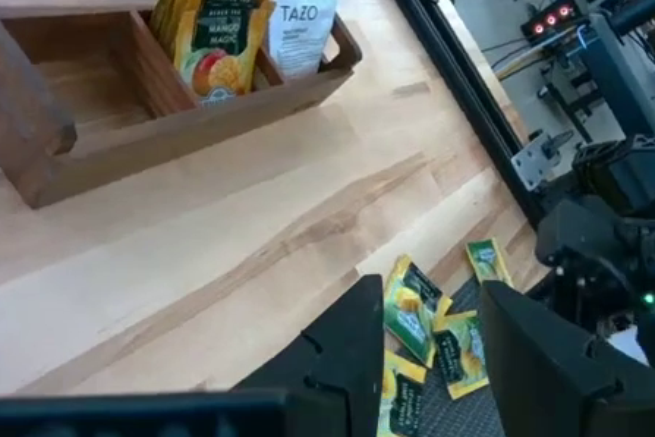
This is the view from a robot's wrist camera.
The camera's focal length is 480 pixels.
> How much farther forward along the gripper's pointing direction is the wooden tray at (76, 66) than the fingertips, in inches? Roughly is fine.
7
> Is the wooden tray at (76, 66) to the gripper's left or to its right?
left
